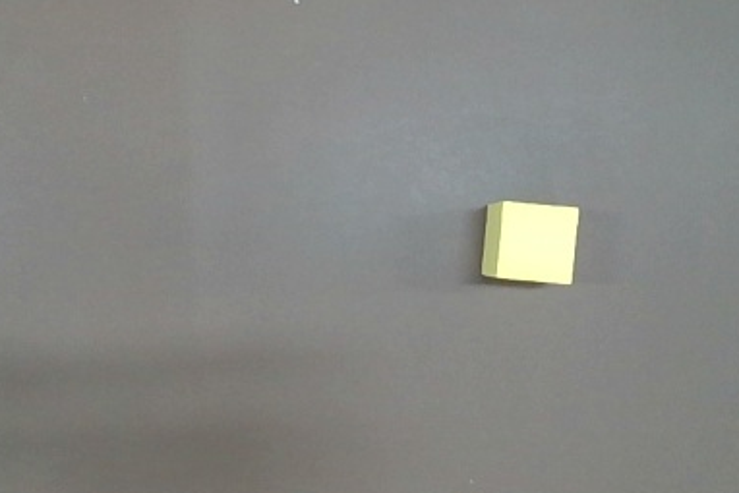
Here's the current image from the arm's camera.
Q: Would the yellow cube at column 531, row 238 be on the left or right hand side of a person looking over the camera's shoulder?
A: Right
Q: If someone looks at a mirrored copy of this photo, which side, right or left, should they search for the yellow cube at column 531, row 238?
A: Left
